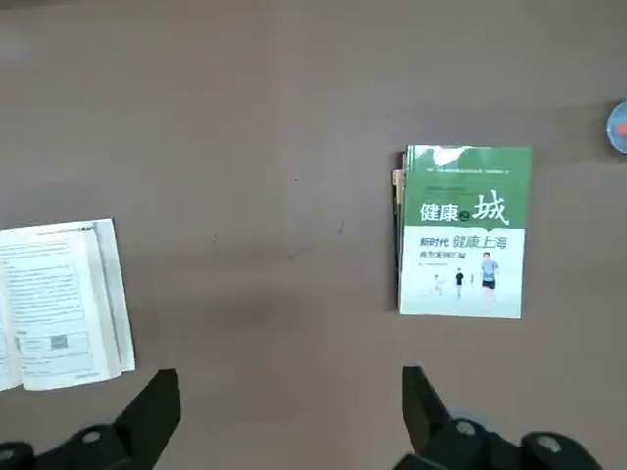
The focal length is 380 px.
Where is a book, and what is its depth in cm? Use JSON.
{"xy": [66, 337], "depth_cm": 55.7}
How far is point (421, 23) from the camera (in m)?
0.542
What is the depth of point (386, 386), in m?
0.594
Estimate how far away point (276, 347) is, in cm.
58.9
